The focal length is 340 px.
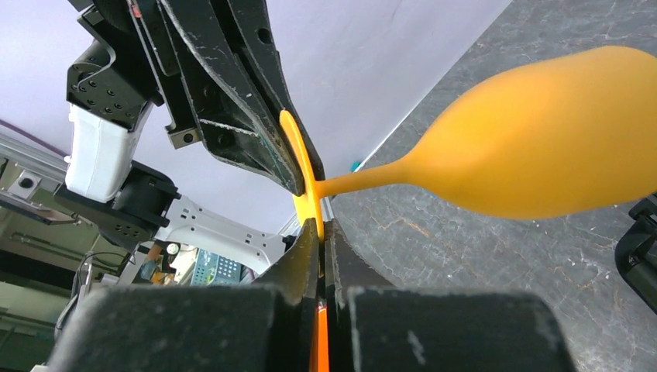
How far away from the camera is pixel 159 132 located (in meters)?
0.74

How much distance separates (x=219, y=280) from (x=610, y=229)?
0.92m

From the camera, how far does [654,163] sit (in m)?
0.14

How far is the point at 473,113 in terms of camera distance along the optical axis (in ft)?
0.49

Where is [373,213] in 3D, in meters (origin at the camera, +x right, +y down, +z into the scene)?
(0.094, 0.053, 0.673)

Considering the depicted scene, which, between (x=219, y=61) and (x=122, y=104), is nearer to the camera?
(x=219, y=61)

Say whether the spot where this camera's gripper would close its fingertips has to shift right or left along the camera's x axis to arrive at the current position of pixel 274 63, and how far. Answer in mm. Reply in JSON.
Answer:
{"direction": "left", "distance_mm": 25}

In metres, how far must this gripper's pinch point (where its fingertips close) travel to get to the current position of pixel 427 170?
0.05

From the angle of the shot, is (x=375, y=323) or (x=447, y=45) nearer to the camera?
(x=375, y=323)

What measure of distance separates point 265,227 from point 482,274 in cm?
63.7

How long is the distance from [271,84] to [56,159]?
0.70 meters

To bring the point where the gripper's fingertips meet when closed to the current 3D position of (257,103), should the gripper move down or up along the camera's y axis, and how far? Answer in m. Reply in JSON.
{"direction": "up", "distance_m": 0.057}

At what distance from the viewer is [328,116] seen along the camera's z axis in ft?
2.61

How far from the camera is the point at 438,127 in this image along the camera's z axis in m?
0.16

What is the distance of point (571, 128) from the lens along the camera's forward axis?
0.14m

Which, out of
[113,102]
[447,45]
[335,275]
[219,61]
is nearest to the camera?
[335,275]

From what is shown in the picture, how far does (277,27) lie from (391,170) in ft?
2.02

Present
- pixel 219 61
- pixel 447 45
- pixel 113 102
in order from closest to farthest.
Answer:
pixel 219 61
pixel 113 102
pixel 447 45

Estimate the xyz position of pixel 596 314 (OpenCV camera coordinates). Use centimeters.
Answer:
(26.4, 12.4, 32.4)

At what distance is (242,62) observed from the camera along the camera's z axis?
0.17 metres

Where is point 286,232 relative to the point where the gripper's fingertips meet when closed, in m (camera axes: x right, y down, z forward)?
(-0.111, 0.109, 0.785)

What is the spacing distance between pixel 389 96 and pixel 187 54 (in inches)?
26.52

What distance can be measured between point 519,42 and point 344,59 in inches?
13.17

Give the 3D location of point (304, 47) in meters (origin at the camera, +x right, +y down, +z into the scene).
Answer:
(-0.048, -0.293, 0.702)

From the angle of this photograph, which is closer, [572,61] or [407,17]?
[572,61]

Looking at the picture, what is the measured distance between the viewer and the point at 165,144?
760 mm

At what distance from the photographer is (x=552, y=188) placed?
5.58 inches
